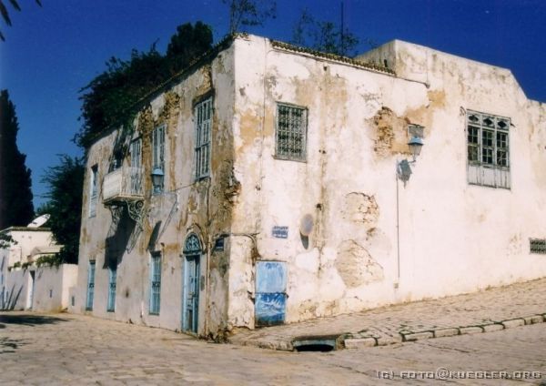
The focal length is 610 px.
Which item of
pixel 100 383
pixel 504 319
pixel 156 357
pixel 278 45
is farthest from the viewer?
pixel 278 45

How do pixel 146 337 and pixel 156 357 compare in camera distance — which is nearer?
pixel 156 357

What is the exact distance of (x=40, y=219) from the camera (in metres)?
34.7

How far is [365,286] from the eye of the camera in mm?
14047

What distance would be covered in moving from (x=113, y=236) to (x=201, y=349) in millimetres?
9622

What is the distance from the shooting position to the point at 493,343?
986 cm

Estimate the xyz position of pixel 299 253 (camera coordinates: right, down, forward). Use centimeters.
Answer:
(59, 133, 1334)

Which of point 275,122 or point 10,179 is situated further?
point 10,179

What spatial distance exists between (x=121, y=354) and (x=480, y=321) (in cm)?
662

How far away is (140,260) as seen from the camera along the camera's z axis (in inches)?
681

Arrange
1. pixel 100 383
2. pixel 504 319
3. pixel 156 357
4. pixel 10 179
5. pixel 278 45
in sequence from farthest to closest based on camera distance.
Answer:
pixel 10 179 > pixel 278 45 > pixel 504 319 > pixel 156 357 > pixel 100 383

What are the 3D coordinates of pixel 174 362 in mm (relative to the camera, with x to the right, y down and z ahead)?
(-1407, 2418, 8656)

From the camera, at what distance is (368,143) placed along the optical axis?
14680mm

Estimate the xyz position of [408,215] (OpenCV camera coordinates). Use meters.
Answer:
(3.33, 0.55, 14.98)

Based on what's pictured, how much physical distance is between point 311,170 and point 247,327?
3786mm

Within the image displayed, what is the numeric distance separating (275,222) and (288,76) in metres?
3.33

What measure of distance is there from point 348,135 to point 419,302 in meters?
4.36

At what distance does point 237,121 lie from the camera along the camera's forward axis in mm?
13023

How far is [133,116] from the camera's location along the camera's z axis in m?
18.8

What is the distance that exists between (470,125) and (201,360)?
35.3 ft

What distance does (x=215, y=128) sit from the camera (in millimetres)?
13789

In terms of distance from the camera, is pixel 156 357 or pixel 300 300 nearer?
pixel 156 357

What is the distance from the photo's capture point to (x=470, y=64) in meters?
16.7
